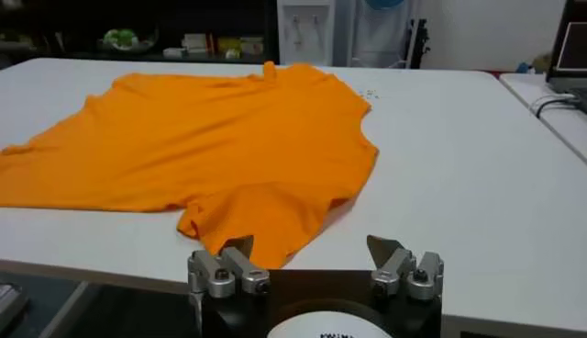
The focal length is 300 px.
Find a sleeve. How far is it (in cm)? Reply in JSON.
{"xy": [249, 220], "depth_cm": 33.3}
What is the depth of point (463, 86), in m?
0.626
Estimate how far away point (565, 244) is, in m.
0.303
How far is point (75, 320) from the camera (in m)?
1.064
